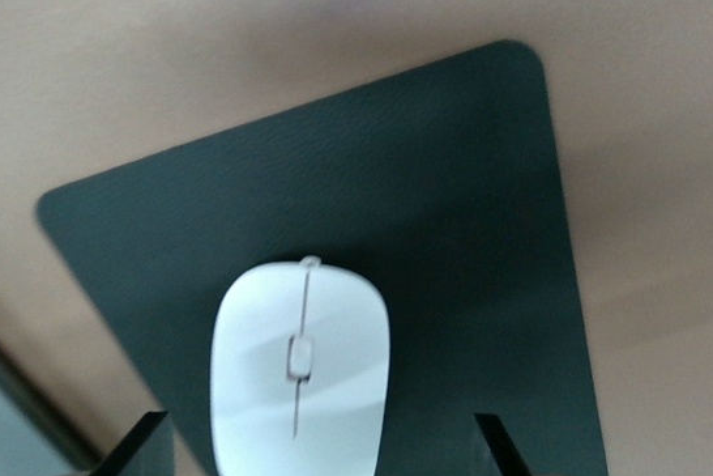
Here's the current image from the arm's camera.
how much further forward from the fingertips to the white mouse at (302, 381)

Around 0.5cm to go.

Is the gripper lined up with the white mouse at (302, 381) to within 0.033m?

yes

